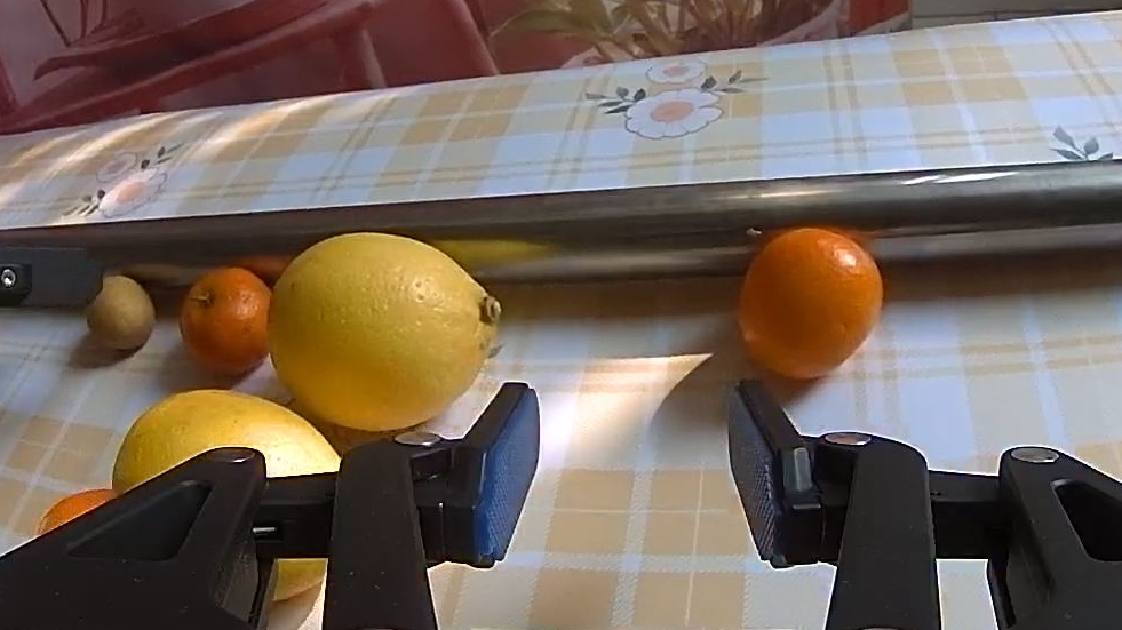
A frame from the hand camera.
Input: Depth of the orange seen at [809, 301] from the viewer? Round it. Spell it out.
Output: twenty centimetres
Input: 8 centimetres of clearance, enough for the orange seen at [809, 301]?
Output: yes
Input: Work out how far the lemon seen at [376, 332] is from the camera's viewpoint. Round it. Spell it out.
Output: twenty centimetres
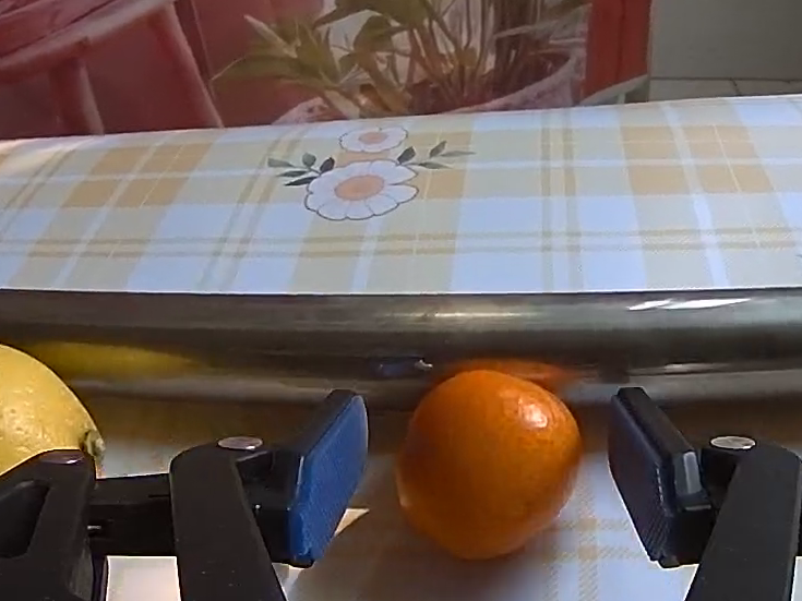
Input: Depth of the orange seen at [491, 444] from the viewer? Round it. Spell it out.
Output: fifteen centimetres
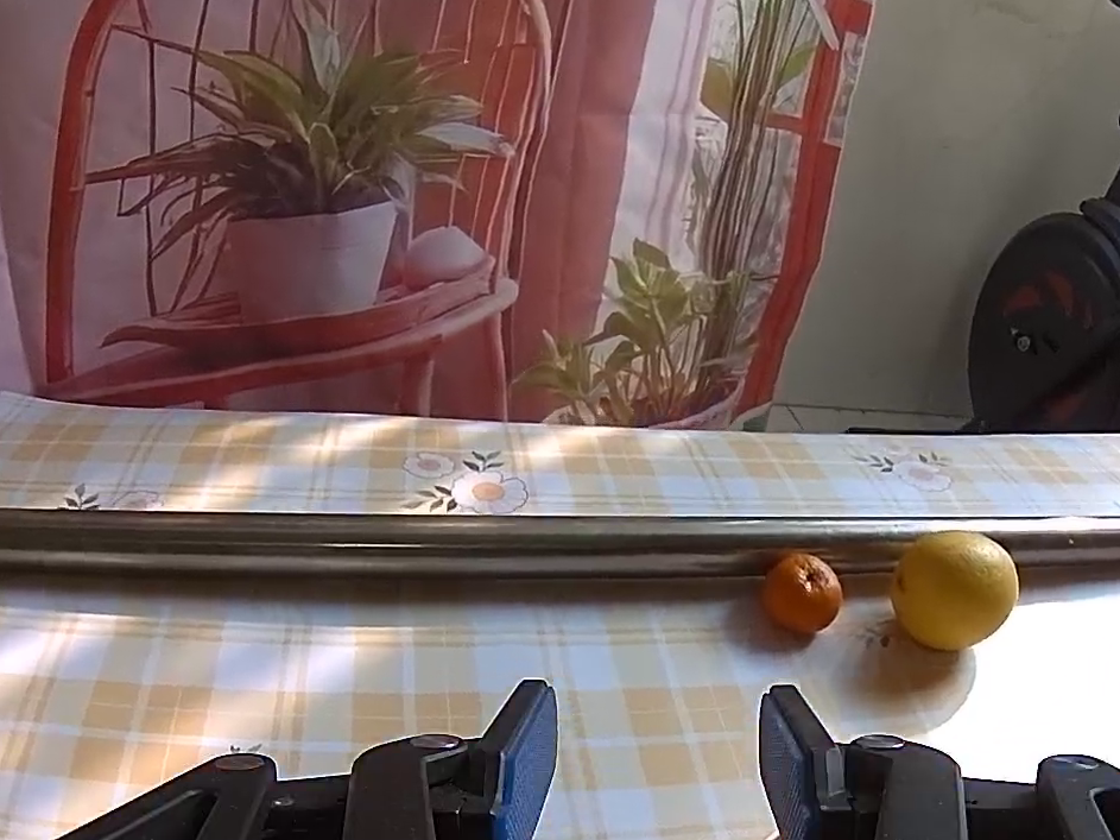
Input: Depth of the small orange seen at [802, 598] from the viewer? Round it. Spell it out.
Output: thirty-eight centimetres
